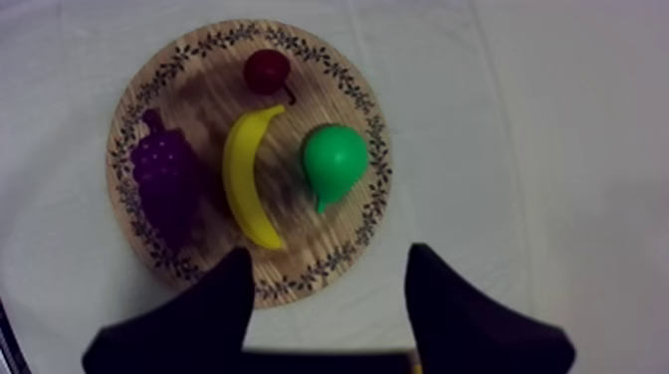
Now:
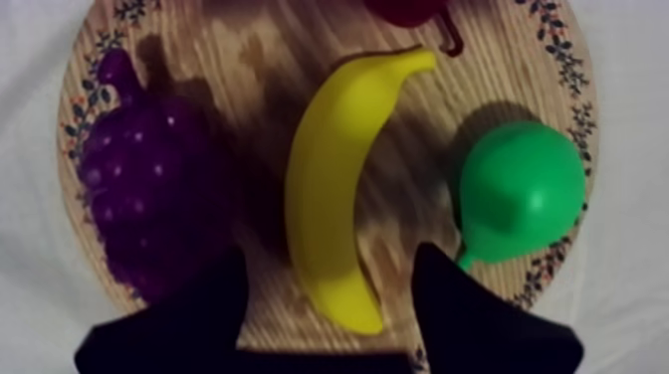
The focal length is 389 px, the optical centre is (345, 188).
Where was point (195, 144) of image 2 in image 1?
[183, 149]
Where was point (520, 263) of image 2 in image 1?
[355, 206]
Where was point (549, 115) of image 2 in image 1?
[352, 126]
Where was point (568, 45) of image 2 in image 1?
[358, 88]
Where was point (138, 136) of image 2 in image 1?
[162, 143]
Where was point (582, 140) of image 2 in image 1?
[377, 135]
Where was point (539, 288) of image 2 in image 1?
[374, 222]
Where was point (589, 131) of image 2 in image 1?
[381, 130]
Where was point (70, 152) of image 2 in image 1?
[113, 165]
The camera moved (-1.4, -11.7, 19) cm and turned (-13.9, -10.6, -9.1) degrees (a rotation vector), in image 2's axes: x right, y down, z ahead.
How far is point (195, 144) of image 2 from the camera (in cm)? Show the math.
In image 1: (183, 149)
Lens distortion: too large to triangulate
Depth ≈ 14.2 cm
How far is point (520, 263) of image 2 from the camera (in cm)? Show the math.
In image 1: (355, 206)
Lens distortion: too large to triangulate
Depth ≈ 21.7 cm
